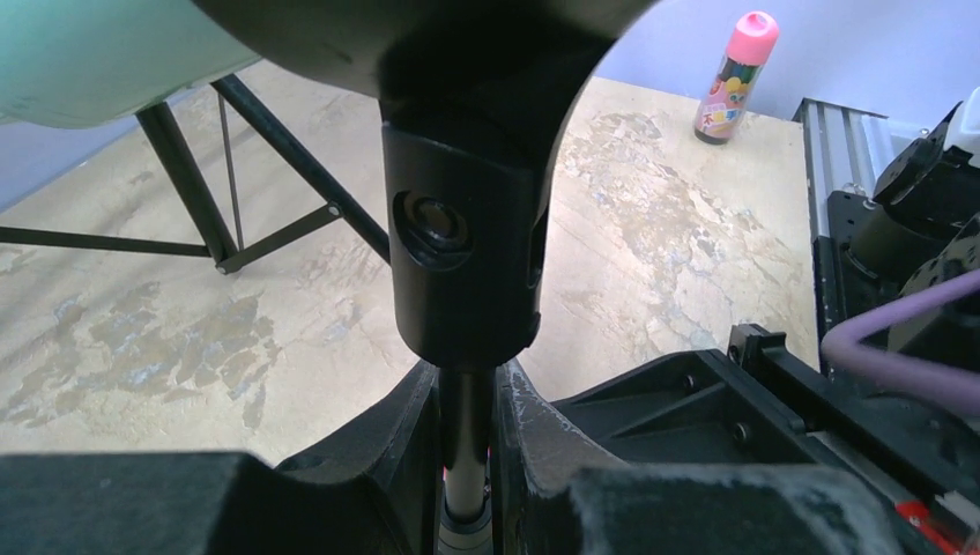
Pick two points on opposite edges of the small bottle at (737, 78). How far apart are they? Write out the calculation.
True size ≈ 3.8 cm
Opposite edges: (719, 70), (753, 85)
Size in pixels = √((753 − 719)² + (85 − 70)²) = 37 px
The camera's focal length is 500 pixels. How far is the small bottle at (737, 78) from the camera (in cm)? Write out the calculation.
Depth = focal length × true size / size in pixels = 500 × 3.8 / 37 = 51.4 cm
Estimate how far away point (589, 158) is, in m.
0.539
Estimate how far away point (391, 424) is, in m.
0.092
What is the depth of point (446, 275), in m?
0.084
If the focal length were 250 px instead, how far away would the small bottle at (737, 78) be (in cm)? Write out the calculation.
Depth = focal length × true size / size in pixels = 250 × 3.8 / 37 = 25.7 cm
